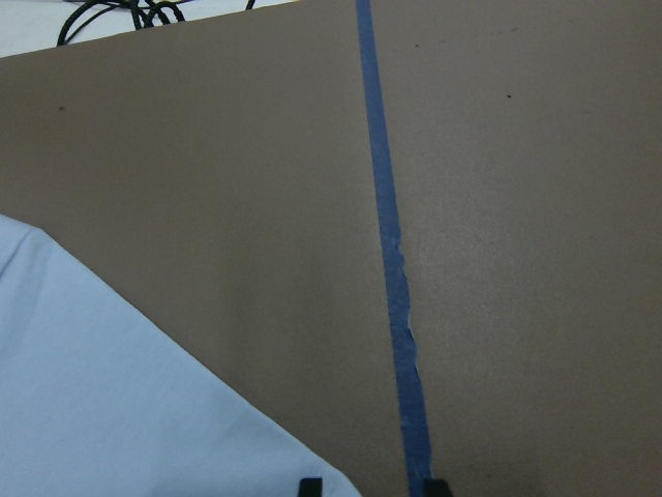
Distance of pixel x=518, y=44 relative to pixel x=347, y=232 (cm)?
roughly 16.7 cm
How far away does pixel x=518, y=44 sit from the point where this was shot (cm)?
roughly 29.3 cm
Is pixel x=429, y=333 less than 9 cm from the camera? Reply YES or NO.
NO
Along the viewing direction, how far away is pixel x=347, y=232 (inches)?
roughly 9.4 in
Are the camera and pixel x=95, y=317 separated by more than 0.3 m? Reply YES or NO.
NO
